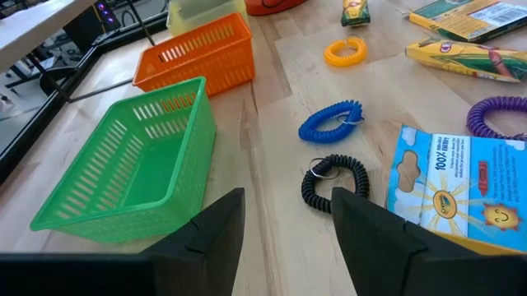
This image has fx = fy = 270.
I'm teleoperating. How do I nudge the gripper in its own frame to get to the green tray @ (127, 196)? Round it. 6 in left; 3 in down; 5 in forward.
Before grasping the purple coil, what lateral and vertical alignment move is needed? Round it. 7 in right; 1 in up.
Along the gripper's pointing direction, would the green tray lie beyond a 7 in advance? Nope.
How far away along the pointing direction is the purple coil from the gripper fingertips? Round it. 4 in.
